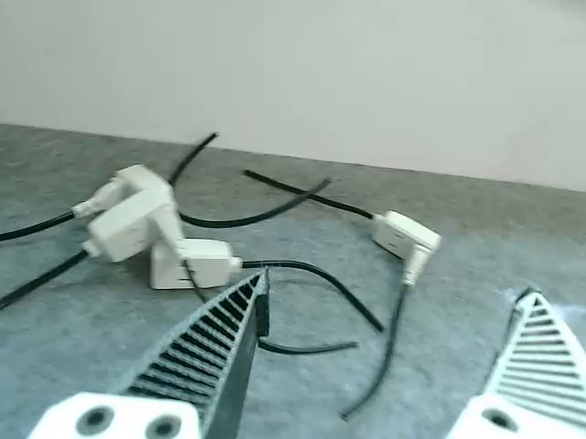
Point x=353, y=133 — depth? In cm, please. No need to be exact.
44 cm

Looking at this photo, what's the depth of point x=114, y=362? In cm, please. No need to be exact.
23 cm

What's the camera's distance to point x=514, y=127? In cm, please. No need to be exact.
48 cm

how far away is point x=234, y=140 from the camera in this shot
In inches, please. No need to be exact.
17 in

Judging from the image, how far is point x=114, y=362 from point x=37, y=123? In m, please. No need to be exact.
0.26 m

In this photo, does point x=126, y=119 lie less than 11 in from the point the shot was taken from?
no

